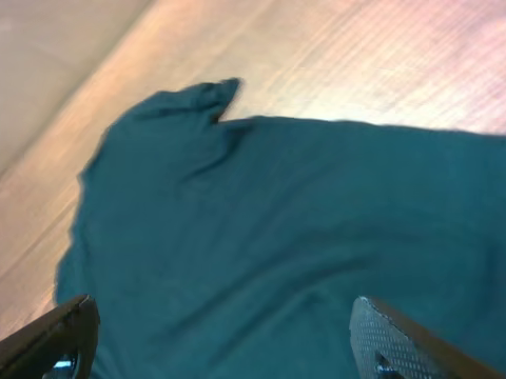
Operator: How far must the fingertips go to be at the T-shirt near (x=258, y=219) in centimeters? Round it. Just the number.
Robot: 29
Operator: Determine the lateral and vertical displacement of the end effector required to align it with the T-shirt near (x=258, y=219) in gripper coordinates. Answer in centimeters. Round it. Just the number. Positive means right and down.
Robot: 4, 12
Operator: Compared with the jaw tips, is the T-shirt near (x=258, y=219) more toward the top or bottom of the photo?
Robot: top
